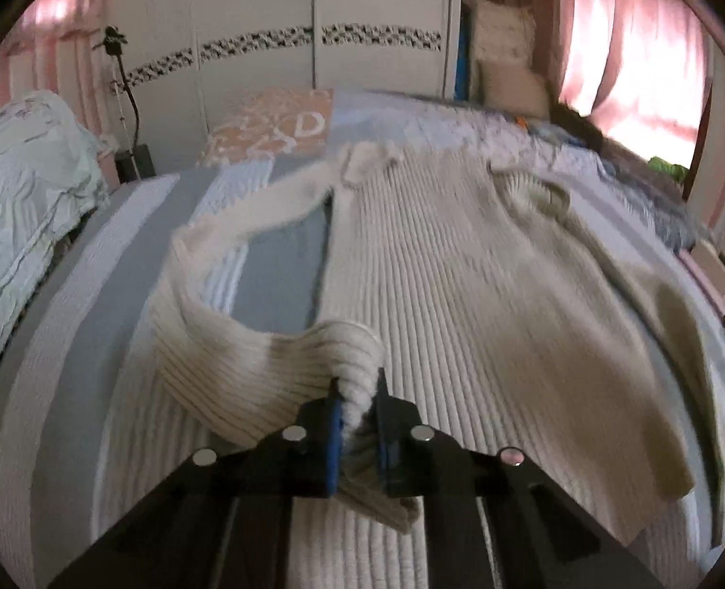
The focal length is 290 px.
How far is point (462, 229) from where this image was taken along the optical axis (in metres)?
0.273

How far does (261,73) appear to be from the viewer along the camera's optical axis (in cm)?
170.4

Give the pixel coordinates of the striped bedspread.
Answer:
(69, 331)

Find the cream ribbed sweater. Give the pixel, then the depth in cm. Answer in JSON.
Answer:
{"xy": [475, 292], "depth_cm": 21.1}

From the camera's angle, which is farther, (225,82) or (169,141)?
(169,141)

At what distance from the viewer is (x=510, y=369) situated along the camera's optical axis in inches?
6.42

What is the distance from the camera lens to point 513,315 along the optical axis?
0.640 ft

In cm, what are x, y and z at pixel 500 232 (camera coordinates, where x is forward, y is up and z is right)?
(27.1, 6.3, 14.0)

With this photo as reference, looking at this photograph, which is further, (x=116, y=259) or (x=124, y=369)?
(x=116, y=259)

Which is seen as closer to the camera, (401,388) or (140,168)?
(401,388)

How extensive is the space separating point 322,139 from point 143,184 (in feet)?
2.610

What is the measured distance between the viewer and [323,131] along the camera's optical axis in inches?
42.00

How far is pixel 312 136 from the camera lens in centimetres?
105.3

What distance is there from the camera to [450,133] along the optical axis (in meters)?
0.993

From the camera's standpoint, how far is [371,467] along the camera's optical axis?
91mm

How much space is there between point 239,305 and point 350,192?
0.181 metres

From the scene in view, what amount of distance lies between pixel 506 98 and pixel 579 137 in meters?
0.667

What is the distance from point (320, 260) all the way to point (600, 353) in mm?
243

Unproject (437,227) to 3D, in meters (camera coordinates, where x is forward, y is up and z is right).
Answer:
(0.275, 0.065, 0.073)
